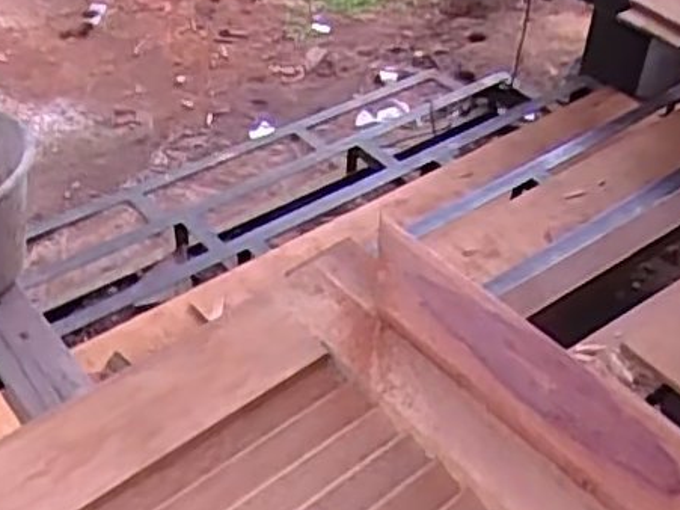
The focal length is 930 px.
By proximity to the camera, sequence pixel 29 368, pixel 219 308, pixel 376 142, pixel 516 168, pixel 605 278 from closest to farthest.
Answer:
pixel 29 368 → pixel 605 278 → pixel 219 308 → pixel 516 168 → pixel 376 142

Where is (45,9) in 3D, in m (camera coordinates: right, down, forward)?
(-0.796, -0.664, 2.502)

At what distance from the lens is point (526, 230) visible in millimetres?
1846

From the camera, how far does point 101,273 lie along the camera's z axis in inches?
82.94

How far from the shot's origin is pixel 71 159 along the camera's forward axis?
237.5 cm

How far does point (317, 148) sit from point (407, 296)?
75.78 inches

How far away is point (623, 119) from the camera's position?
2156 mm

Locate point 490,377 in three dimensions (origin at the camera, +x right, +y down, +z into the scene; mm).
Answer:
(92, 75, 565)

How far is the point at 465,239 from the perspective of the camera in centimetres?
181.2

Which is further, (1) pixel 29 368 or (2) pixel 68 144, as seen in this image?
(2) pixel 68 144

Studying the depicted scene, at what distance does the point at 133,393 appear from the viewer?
559mm

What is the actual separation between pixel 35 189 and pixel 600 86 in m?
1.443

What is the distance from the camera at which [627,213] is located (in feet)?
5.528

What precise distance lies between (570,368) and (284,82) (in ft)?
7.458

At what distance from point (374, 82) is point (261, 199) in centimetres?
67.9

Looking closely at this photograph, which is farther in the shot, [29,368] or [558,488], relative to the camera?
[29,368]

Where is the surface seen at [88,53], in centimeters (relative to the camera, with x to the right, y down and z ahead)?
(-69.7, -55.7, 255.8)

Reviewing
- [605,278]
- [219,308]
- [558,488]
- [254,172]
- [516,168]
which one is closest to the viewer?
[558,488]

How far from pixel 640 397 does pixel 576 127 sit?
1.104m

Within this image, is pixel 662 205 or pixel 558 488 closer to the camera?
pixel 558 488

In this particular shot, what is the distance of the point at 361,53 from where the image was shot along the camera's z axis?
9.516 ft

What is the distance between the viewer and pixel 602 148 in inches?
80.40

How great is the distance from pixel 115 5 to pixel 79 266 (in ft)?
2.971
